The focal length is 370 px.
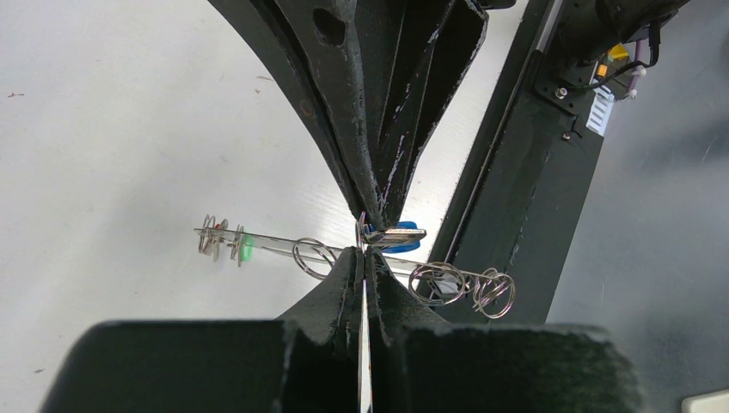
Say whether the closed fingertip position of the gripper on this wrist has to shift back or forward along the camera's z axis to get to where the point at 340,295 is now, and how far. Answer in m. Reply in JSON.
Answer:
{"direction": "back", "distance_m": 0.056}

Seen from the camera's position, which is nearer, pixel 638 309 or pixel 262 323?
pixel 262 323

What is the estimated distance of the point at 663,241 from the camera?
46.6 centimetres

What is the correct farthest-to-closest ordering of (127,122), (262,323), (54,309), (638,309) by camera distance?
(638,309), (127,122), (54,309), (262,323)

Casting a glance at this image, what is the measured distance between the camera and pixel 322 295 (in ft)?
0.306

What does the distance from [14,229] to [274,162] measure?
0.219 m

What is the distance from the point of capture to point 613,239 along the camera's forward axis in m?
0.448

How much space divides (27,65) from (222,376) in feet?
1.437

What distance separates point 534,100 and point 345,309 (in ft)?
1.469

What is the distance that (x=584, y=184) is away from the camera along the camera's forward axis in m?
0.449

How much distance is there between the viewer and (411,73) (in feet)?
0.381

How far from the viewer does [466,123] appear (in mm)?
426

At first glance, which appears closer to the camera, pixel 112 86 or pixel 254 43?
pixel 254 43

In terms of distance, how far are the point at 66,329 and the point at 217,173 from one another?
17.7cm

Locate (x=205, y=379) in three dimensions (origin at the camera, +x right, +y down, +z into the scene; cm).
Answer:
(-1.4, 1.4, 3.1)

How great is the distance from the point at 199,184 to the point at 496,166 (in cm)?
31.5

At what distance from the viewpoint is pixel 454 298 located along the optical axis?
385 mm

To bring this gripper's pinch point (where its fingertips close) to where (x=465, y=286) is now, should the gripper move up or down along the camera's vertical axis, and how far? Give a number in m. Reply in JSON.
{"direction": "down", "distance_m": 0.062}

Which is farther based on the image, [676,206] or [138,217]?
[676,206]

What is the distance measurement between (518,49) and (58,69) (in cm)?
49.1

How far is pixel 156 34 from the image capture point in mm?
357

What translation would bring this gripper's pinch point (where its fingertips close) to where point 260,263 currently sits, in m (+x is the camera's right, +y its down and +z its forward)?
(-0.100, 0.033, 0.198)

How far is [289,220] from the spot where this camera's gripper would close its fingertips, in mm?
223

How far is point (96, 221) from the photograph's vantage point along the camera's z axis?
1.050 feet

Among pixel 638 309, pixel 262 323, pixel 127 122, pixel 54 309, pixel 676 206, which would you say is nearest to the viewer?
pixel 262 323

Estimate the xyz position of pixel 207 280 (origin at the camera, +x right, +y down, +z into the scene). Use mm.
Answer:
(-146, 64, 334)

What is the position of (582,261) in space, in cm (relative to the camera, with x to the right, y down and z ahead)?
(24.8, 6.1, 43.2)
